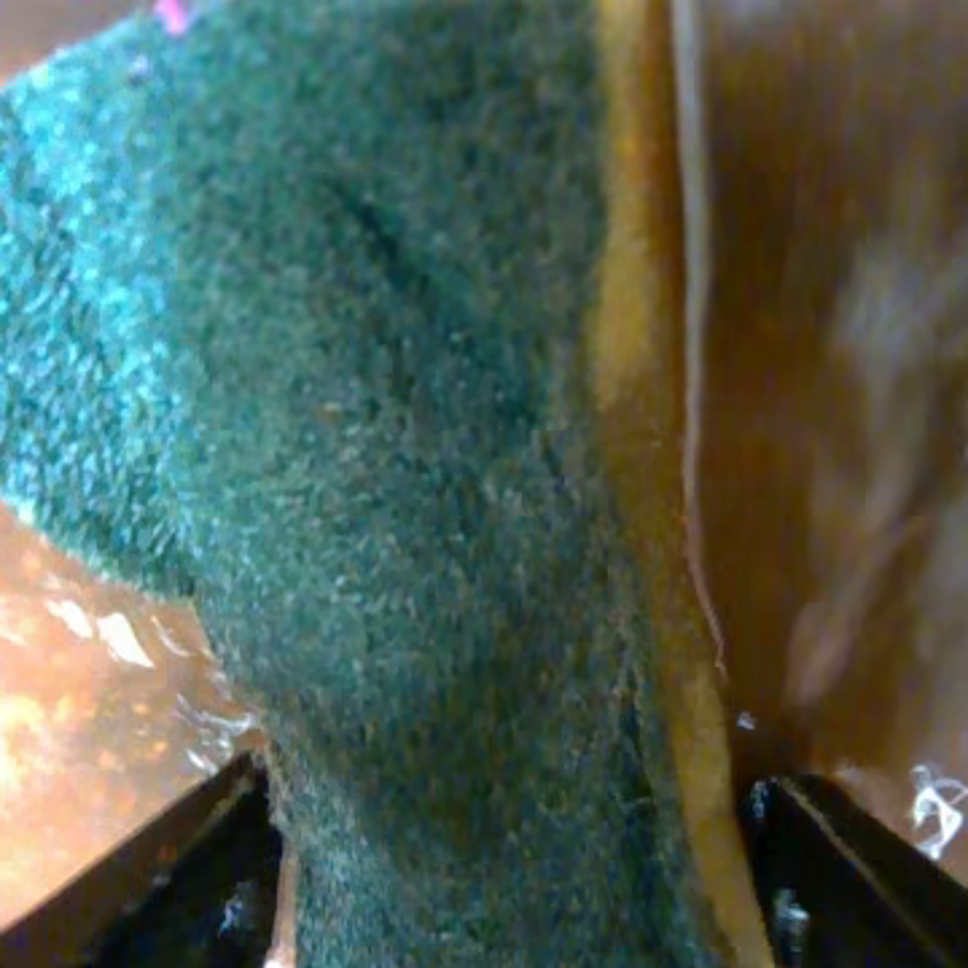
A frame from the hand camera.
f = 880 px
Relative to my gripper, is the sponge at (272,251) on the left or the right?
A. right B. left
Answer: B
